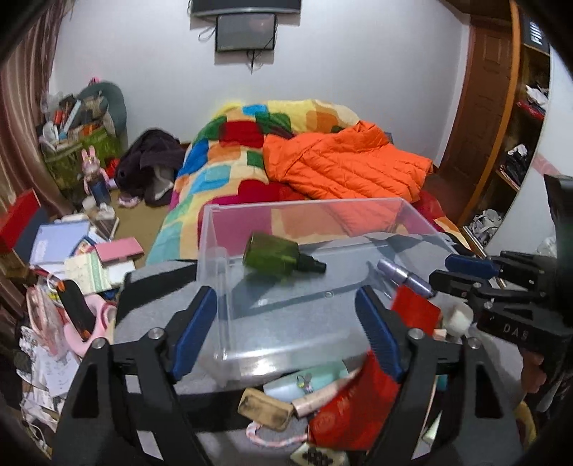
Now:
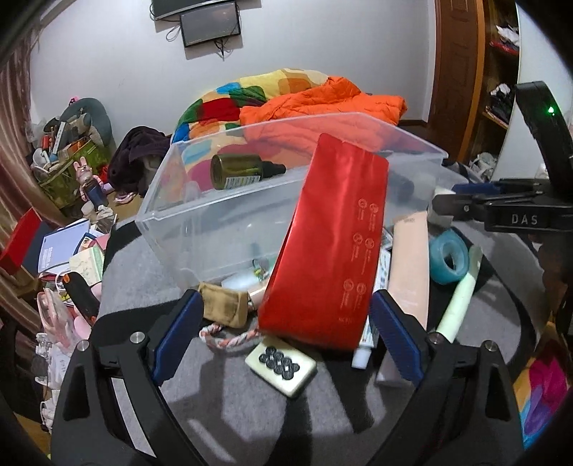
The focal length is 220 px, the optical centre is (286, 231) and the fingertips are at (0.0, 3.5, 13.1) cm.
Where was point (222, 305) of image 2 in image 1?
[270, 414]
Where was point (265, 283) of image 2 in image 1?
[310, 399]
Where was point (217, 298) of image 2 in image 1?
[265, 408]
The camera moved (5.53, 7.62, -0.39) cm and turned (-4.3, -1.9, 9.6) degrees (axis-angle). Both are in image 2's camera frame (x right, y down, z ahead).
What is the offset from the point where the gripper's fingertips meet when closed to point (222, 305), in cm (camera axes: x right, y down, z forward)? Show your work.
Match in image 1: (270, 414)
Lens distortion: too large to triangulate
Depth by eye ≈ 13.2 cm
Right of the camera ≈ -4.2 cm
Down from the camera ≈ 4.7 cm
From the fingertips = (right, down, depth) - fingertips = (-4.2, 4.7, 13.2) - (0.0, 3.5, 13.1) = (-4.2, 1.2, 0.1) cm
Would the fingertips close on that exact spot? maybe
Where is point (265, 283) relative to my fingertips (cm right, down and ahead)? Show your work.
Match in image 1: (310, 399)
Lens distortion: too large to triangulate
Depth by eye ≈ 14.0 cm
Right of the camera = (x - centre x) × depth / focal length = (265 - 286) × 14.0 / 220 = -1.3 cm
Down from the camera = (y - centre y) × depth / focal length = (283 - 231) × 14.0 / 220 = 3.3 cm
From the fingertips = (right, down, depth) - fingertips = (-1.3, 3.3, 14.0) - (0.0, 3.5, 13.1) = (-1.3, -0.2, 0.9) cm
Would the fingertips close on that exact spot? maybe
